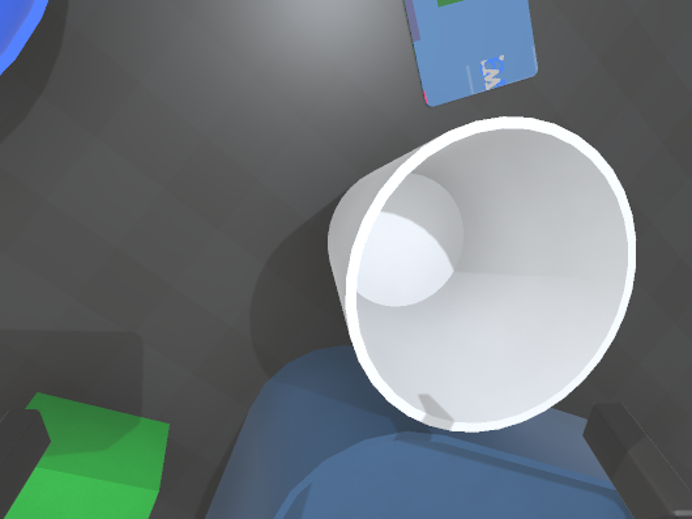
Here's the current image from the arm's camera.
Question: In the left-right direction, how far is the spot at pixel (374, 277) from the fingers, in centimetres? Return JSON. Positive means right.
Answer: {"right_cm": 2.4}

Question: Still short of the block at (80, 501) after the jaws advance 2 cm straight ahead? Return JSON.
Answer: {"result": true}

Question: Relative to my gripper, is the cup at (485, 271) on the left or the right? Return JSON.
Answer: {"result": "right"}

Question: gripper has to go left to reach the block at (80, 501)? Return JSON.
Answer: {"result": true}

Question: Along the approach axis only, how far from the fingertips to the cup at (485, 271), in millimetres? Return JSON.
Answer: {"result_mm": 103}

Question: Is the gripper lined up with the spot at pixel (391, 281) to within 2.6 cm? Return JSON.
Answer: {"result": false}

